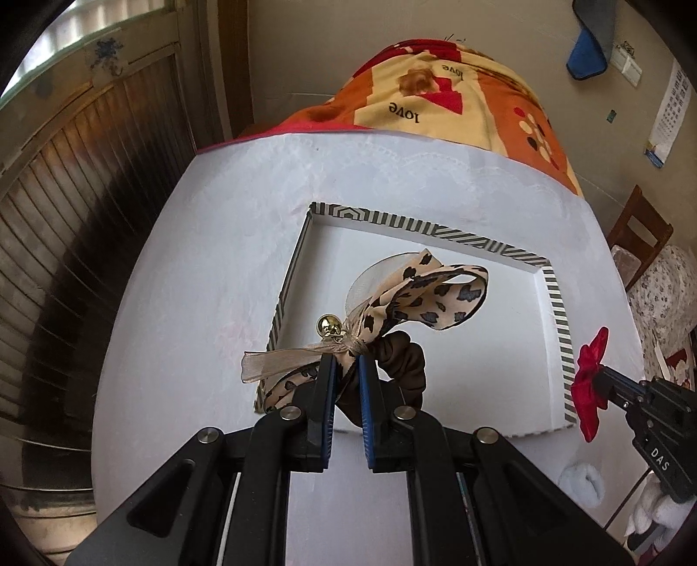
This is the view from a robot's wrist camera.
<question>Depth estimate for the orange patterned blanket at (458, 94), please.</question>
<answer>353 mm.</answer>
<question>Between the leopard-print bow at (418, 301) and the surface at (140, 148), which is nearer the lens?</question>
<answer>The leopard-print bow at (418, 301).</answer>
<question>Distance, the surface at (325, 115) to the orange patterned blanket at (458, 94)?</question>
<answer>246 mm.</answer>
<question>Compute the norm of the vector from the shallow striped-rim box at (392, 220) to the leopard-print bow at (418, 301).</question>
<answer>191 mm.</answer>
